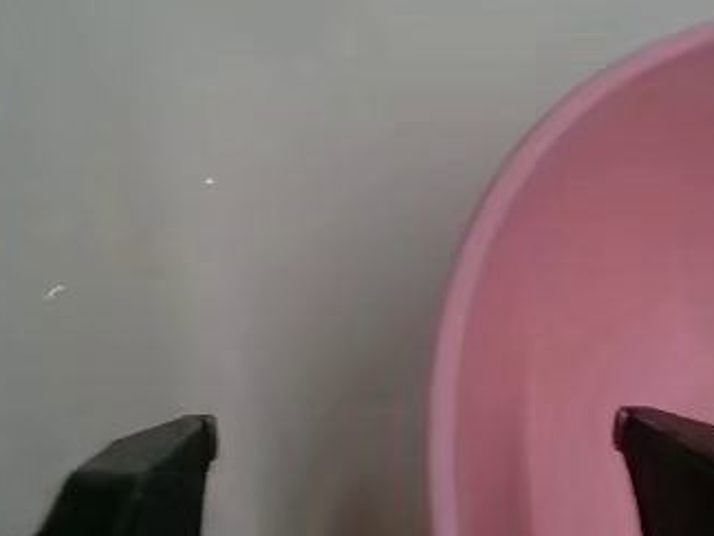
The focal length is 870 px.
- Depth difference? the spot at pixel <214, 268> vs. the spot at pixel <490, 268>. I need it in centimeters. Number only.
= 6.8
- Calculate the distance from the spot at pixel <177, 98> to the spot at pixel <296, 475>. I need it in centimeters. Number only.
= 8.0
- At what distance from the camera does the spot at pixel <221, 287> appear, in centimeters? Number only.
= 15.6
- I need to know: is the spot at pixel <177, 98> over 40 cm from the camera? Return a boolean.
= False
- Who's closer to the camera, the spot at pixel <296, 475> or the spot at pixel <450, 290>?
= spot at pixel <450, 290>
